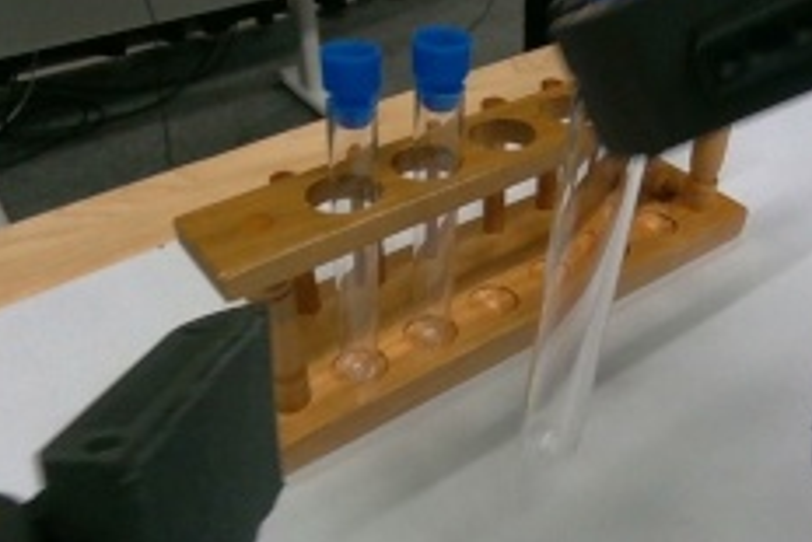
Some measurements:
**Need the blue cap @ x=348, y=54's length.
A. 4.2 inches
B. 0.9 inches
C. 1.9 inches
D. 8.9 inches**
B

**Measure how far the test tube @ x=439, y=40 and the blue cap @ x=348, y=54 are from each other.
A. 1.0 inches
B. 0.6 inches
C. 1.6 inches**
A

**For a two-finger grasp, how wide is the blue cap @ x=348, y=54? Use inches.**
0.6 inches

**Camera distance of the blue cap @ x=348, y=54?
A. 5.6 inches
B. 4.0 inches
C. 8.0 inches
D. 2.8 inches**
C

